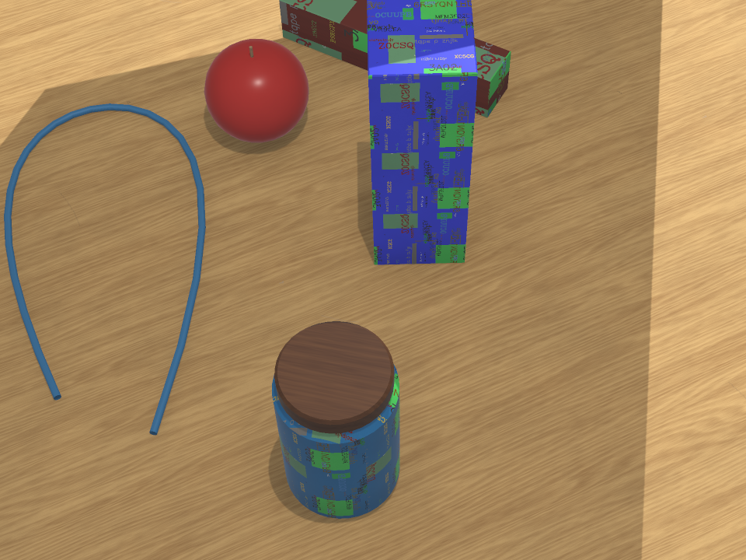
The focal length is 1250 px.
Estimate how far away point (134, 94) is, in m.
1.066
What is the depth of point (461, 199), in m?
0.894
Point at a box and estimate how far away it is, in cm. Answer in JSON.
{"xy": [420, 127], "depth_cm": 83.1}
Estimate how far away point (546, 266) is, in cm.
95.6
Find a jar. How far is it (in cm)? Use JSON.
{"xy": [338, 418], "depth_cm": 73.3}
